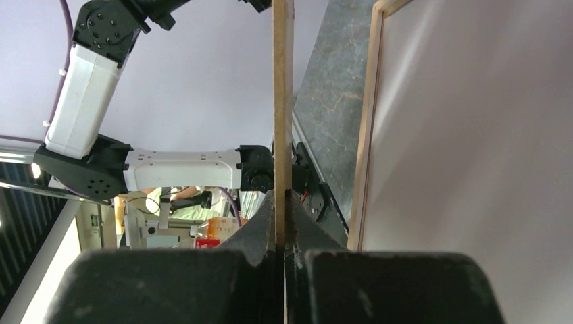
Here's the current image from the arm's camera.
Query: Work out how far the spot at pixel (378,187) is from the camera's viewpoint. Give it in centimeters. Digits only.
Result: 38.9
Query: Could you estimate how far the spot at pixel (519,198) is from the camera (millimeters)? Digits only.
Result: 224
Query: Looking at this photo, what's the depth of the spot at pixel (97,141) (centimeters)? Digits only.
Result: 47.7
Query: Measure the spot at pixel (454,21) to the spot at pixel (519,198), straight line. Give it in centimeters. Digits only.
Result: 19.0
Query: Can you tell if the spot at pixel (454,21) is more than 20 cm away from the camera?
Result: Yep.
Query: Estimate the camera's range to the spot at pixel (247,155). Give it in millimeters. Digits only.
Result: 557
